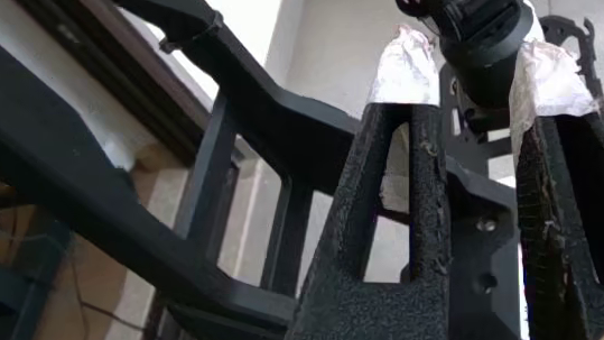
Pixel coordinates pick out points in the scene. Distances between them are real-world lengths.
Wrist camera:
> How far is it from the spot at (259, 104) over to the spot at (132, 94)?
1.14 metres
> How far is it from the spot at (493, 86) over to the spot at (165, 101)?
0.87 metres
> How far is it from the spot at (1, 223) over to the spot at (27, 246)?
0.16 metres
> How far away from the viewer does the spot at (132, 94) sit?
1.36 metres
